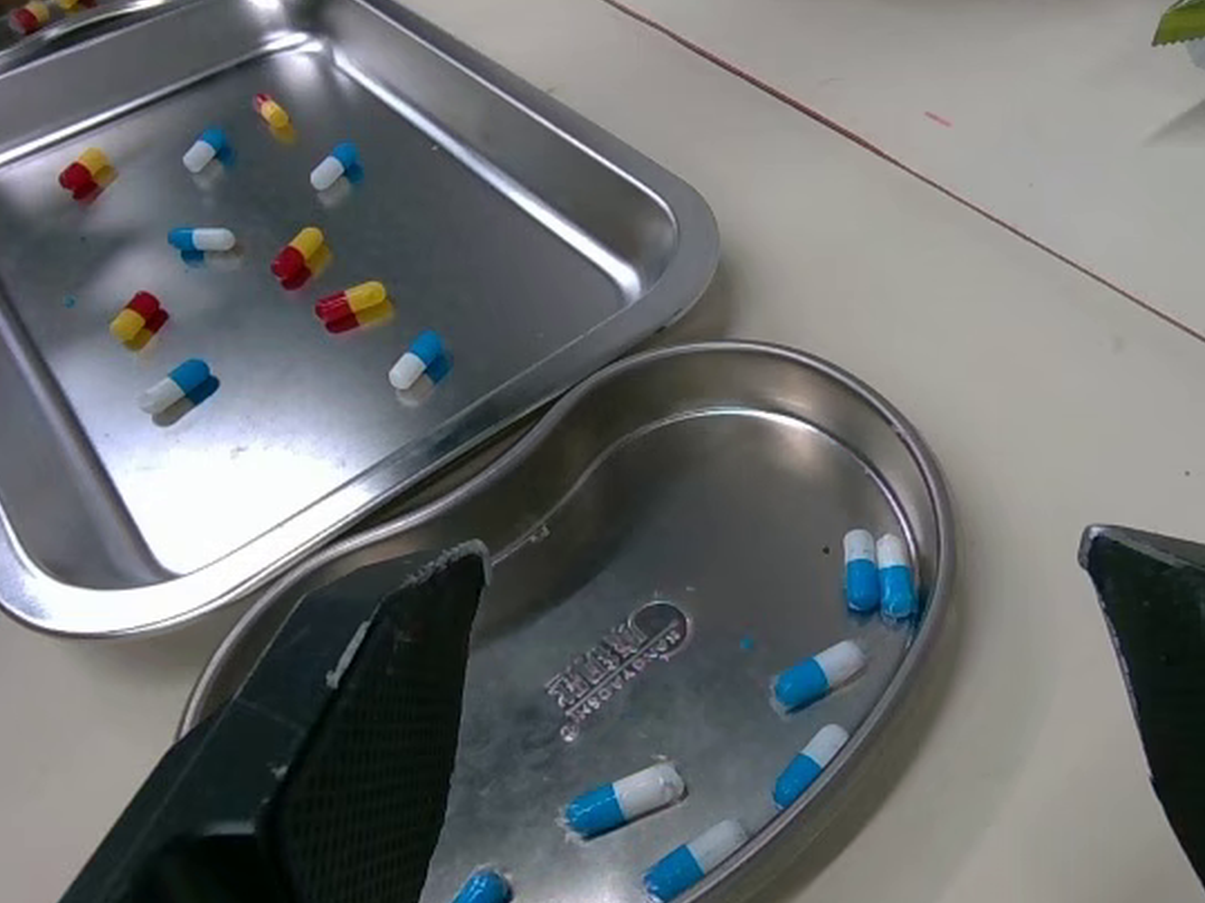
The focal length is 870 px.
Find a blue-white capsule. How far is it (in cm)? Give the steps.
Location: (830, 738)
Edges: (774, 802), (841, 726)
Size in the image = sqrt((841 - 774)^2 + (802 - 726)^2) = 101 px
Physical size ≈ 2.0 cm
Depth = focal length * physical size / size in the image = 870 * 2.0 / 101 = 17.2 cm
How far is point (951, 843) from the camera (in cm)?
16.8
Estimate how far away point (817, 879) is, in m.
0.166
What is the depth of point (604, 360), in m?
0.229
